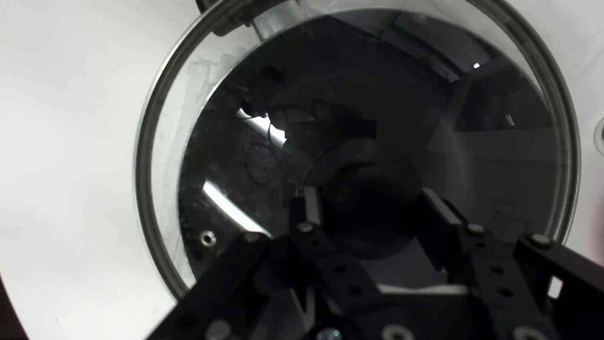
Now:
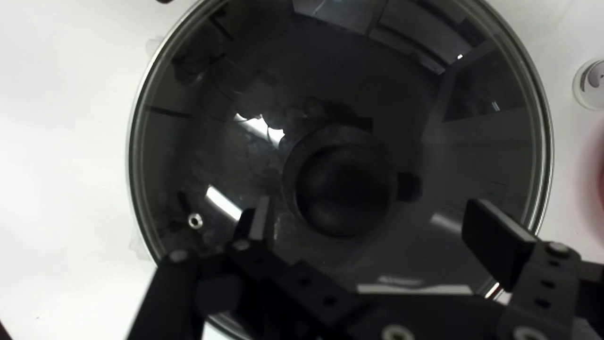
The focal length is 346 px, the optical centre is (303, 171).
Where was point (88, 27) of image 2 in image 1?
[135, 44]
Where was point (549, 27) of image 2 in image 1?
[574, 78]
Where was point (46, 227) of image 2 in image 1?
[72, 231]
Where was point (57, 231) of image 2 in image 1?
[82, 235]
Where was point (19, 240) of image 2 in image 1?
[44, 241]
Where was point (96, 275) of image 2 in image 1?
[115, 281]
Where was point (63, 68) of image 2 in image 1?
[107, 80]
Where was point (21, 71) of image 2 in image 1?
[67, 80]
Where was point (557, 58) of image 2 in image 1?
[581, 108]
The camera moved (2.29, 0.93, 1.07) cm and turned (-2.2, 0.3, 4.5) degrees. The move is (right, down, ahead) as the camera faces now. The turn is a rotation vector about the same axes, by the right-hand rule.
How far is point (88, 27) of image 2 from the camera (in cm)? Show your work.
In image 1: (135, 44)
Lens distortion: small
With the camera's turn undone = (135, 44) rotated by (2.2, -0.3, -4.5) degrees = (120, 42)
Shift in x = 120 - 88 = 32 px
Pixels from centre = 120 - 303 = -183 px
Depth = (focal length · move right - pixels from centre · move ahead) / shift = (346 · 2.29 - (-183) · 1.07) / 32 = (792.34 - (-195.81)) / 32 = 988.15 / 32 = 30.9 cm
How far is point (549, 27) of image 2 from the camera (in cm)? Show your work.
In image 1: (574, 78)
Lens distortion: small
With the camera's turn undone = (574, 78) rotated by (2.2, -0.3, -4.5) degrees = (566, 43)
Shift in x = 566 - 549 = 17 px
Pixels from centre = 566 - 303 = 263 px
Depth = (focal length · move right - pixels from centre · move ahead) / shift = (346 · 2.29 - 263 · 1.07) / 17 = (792.34 - 281.41) / 17 = 510.93 / 17 = 30.1 cm
